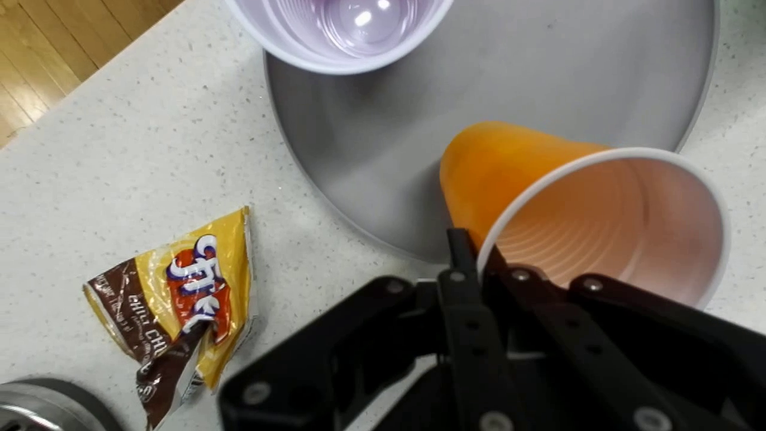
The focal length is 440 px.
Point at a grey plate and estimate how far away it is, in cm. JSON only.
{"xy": [583, 69], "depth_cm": 27.0}
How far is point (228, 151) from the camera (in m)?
0.291
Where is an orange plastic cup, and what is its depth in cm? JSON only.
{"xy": [583, 207], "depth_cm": 20.1}
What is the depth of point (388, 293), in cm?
11.8
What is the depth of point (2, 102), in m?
1.151
